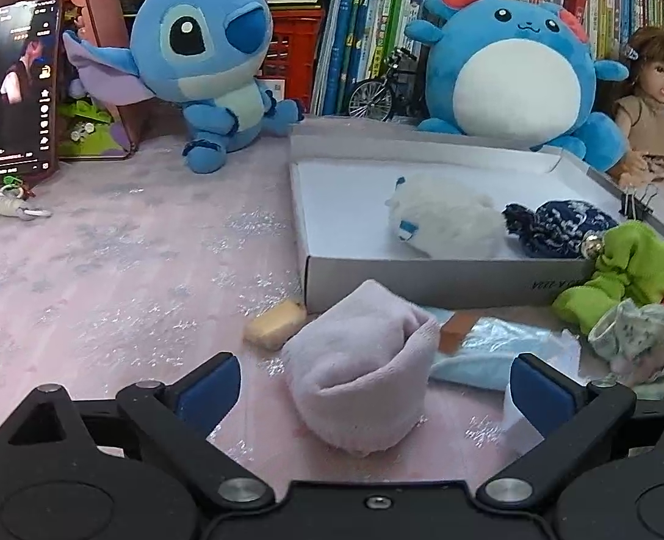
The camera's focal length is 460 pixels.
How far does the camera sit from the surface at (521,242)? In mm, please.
300 millimetres
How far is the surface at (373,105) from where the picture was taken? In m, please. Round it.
0.54 metres
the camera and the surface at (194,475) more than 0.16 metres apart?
no
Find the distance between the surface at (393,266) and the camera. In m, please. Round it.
0.22 metres
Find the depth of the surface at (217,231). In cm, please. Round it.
30 centimetres
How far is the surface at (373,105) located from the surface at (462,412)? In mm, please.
446 millimetres
